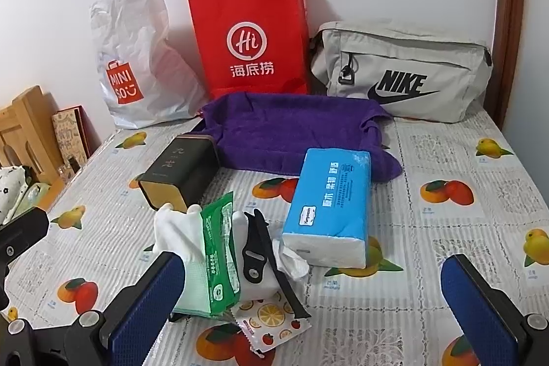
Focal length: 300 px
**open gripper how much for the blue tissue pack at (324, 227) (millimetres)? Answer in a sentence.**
Edge to edge, the blue tissue pack at (324, 227) spans 86 millimetres.

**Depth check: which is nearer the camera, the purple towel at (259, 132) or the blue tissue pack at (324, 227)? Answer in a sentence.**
Looking at the purple towel at (259, 132) and the blue tissue pack at (324, 227), the camera sits closer to the blue tissue pack.

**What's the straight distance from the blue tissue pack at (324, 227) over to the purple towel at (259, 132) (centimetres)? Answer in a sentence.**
In the real scene, the blue tissue pack at (324, 227) and the purple towel at (259, 132) are separated by 31.4 centimetres, point to point.

